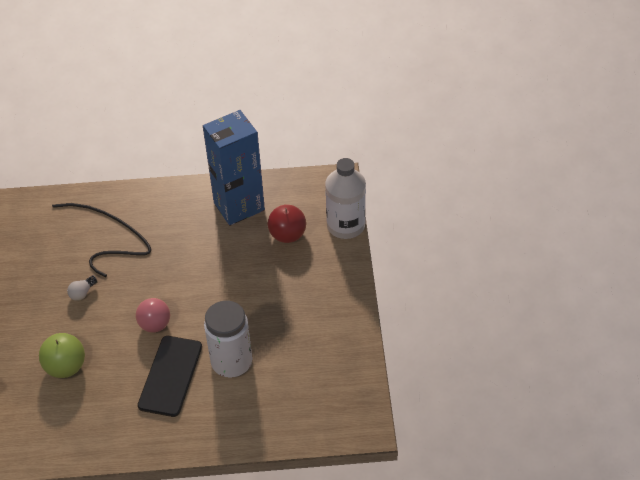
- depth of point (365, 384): 1.79 m
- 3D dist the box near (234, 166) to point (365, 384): 0.43 m
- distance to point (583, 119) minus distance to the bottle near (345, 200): 1.20 m
